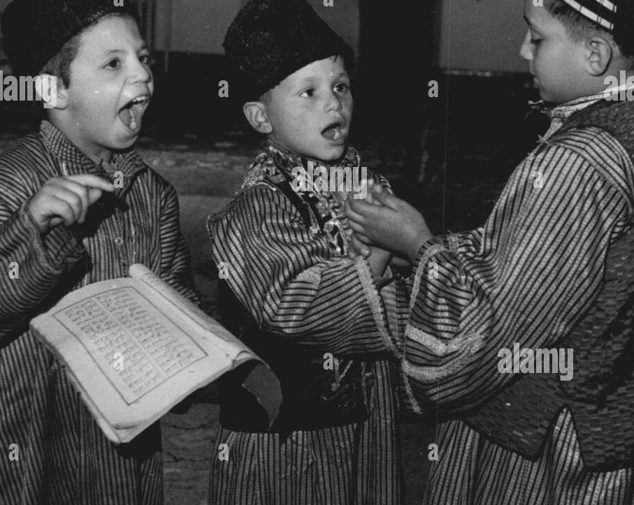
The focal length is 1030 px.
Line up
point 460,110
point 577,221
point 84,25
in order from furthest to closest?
1. point 460,110
2. point 84,25
3. point 577,221

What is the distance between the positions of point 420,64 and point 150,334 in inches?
236

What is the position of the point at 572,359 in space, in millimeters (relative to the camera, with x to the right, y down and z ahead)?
(422, 177, 1708)

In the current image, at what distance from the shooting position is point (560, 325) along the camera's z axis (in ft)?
5.42

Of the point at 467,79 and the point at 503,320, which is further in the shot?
the point at 467,79

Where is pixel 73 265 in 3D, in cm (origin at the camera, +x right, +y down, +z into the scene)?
(-44, 2, 186)

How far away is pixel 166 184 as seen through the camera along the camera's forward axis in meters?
2.19

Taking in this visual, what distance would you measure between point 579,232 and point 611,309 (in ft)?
0.52

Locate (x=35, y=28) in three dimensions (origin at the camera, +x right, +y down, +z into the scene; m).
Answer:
(-0.55, -0.44, 2.01)

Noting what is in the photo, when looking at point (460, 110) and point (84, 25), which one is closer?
point (84, 25)

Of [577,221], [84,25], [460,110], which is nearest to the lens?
[577,221]

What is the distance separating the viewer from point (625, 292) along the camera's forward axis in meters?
1.67

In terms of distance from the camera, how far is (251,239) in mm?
1872

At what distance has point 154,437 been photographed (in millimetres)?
2108

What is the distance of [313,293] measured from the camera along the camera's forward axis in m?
1.80

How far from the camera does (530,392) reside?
176 centimetres

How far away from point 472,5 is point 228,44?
5.84 metres

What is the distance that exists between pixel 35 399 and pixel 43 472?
143 mm

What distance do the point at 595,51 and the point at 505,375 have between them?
0.57 meters

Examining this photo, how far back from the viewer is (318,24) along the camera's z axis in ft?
6.59

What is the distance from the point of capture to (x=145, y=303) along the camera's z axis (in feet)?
5.99

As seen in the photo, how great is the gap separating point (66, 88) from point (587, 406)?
45.5 inches
